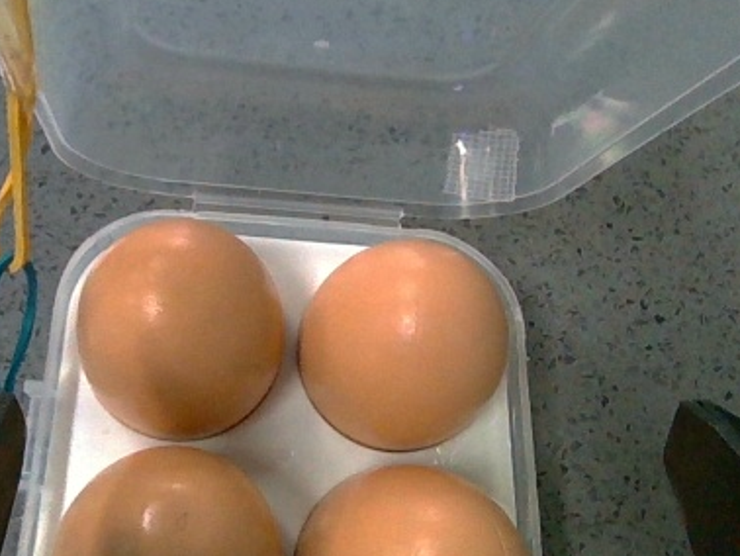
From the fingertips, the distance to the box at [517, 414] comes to 3 inches.
